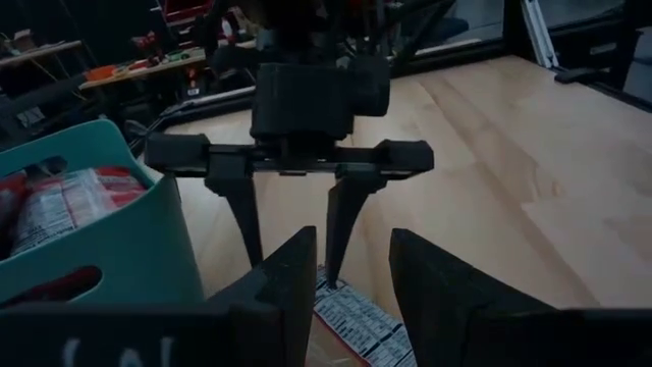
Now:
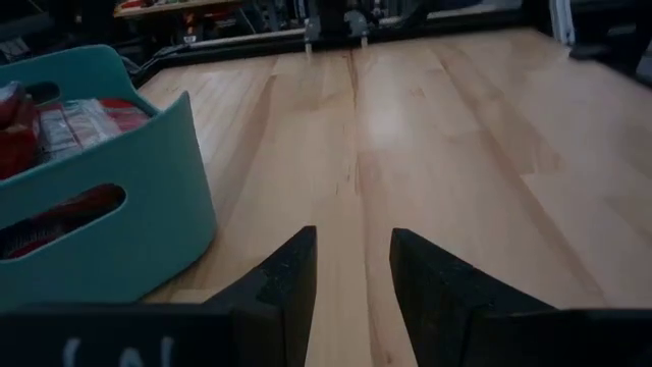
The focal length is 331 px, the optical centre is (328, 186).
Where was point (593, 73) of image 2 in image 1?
[580, 95]
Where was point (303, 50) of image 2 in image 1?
hidden
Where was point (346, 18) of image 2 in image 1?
[338, 64]
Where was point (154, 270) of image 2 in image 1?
hidden
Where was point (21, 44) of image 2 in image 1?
[38, 112]
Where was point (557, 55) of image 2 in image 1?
[543, 80]
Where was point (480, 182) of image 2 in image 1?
[481, 216]
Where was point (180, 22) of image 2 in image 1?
[183, 77]
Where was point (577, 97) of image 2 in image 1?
[567, 120]
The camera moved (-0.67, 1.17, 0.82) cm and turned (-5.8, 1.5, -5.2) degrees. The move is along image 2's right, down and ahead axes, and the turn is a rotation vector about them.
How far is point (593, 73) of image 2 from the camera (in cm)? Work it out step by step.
Same point in image 1: (580, 95)
Lens distortion: small
With the camera's turn undone = (580, 95) rotated by (5.8, -1.5, 5.2) degrees = (583, 84)
Disparity in y = 84 - 73 = 11 px
Pixels from centre = 84 - 186 = -102 px
Depth = (focal length × move down - pixels from centre × move ahead) / disparity = (331 × 1.17 - (-102) × 0.82) / 11 = (387.27 - (-83.64)) / 11 = 470.91 / 11 = 42.8 cm
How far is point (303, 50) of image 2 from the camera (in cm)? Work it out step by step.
Same point in image 1: hidden, so can't triangulate
Estimated depth ≈ 65.0 cm
